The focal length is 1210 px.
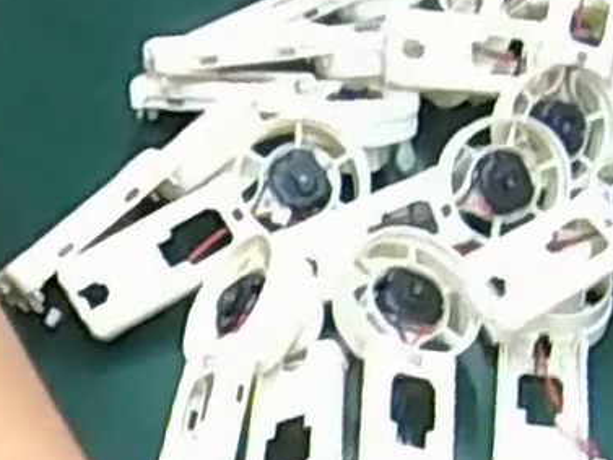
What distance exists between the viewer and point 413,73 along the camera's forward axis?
375 millimetres

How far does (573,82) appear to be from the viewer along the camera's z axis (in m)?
0.380

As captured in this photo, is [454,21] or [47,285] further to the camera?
[454,21]

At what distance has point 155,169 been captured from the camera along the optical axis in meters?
0.353

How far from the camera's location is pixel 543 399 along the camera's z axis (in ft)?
1.044

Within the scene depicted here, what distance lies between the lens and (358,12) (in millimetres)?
423

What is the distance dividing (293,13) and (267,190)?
9.1 centimetres

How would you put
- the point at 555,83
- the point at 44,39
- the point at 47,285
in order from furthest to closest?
the point at 44,39
the point at 555,83
the point at 47,285

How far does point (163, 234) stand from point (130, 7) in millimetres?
173

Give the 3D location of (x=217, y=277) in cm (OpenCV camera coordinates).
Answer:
(-2.4, 1.3, 33.8)

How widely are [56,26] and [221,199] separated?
0.527 ft

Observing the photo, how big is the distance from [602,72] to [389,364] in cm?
13.3

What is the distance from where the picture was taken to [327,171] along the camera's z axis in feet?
1.187

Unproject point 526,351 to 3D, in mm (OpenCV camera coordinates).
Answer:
(61, 34, 330)

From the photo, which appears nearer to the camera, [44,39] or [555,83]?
[555,83]

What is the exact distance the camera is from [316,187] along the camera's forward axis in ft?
1.172

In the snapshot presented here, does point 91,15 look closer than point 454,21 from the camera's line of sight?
No

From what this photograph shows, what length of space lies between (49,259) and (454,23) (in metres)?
0.145

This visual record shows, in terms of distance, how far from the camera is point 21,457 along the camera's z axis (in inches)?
8.72

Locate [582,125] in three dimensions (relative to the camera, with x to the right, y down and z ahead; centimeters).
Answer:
(8.8, -3.3, 37.9)

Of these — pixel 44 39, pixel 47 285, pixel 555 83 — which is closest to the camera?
pixel 47 285

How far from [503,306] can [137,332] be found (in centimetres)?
10.2

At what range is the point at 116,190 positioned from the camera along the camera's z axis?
34.9 centimetres
